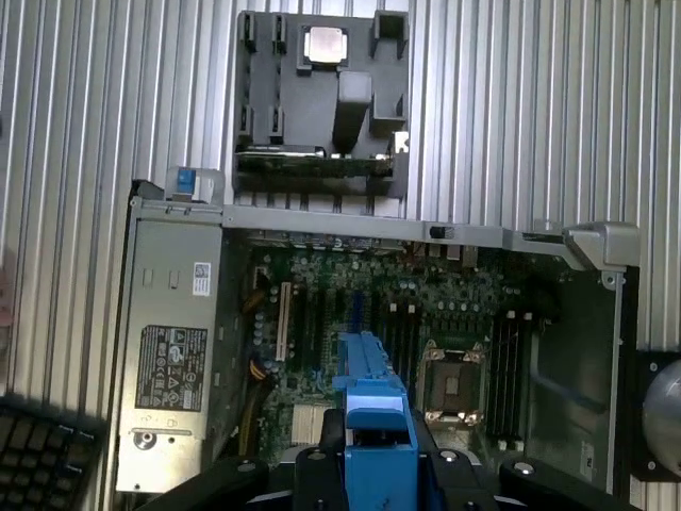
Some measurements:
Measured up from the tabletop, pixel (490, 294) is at 19 mm.
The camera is 496 mm above the tabletop.
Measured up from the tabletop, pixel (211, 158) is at 0 mm.
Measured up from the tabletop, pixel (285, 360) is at 20 mm.
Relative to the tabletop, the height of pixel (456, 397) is 19 mm.
